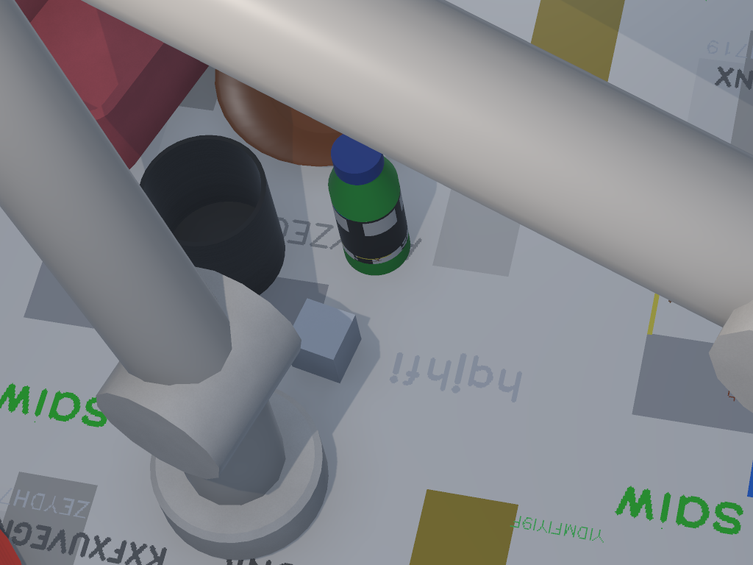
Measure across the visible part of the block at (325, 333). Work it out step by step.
Actual span ≈ 4.3 cm
Edge pixels: (312, 373), (335, 308)
Span in pixels = √((335 - 312)² + (373 - 308)²) = 69 px
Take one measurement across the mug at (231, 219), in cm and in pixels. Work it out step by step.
Actual span ≈ 10.7 cm
Edge pixels: (178, 141), (273, 281)
Span in pixels = √((273 - 178)² + (281 - 141)²) = 169 px
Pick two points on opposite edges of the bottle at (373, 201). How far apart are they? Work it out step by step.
Actual span ≈ 4.1 cm
Edge pixels: (333, 210), (401, 196)
Span in pixels = √((401 - 333)² + (210 - 196)²) = 69 px
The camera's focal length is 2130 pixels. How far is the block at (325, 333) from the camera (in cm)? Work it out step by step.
Distance from the camera = focal length · actual span / span in pixels = 2130 · 4.3 / 69 = 132.7 cm
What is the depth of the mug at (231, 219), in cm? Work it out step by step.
Distance from the camera = focal length · actual span / span in pixels = 2130 · 10.7 / 169 = 134.9 cm
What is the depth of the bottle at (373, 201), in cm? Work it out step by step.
Distance from the camera = focal length · actual span / span in pixels = 2130 · 4.1 / 69 = 126.6 cm
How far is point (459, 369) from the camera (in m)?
1.291
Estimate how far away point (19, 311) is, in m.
1.344
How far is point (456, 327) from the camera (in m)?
1.305
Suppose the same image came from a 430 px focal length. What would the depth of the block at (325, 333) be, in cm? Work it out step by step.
Distance from the camera = focal length · actual span / span in pixels = 430 · 4.3 / 69 = 26.8 cm
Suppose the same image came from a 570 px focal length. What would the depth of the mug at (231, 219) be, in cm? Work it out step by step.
Distance from the camera = focal length · actual span / span in pixels = 570 · 10.7 / 169 = 36.1 cm
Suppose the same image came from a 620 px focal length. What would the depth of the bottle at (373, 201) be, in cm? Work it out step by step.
Distance from the camera = focal length · actual span / span in pixels = 620 · 4.1 / 69 = 36.8 cm
